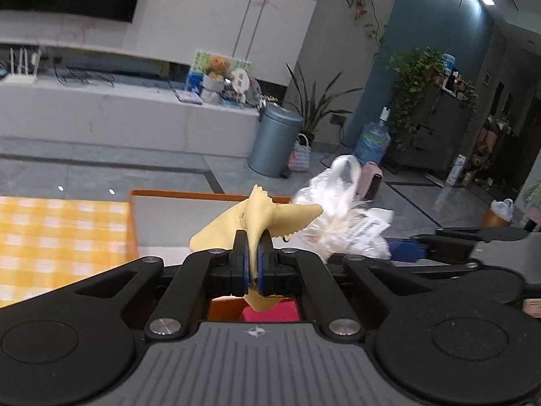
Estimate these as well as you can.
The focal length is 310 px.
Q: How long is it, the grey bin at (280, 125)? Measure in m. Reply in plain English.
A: I make the grey bin at (280, 125) about 0.438 metres.
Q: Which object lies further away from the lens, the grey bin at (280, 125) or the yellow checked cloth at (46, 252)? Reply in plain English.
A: The grey bin sits farther back.
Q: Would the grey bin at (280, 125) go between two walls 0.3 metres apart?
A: Yes
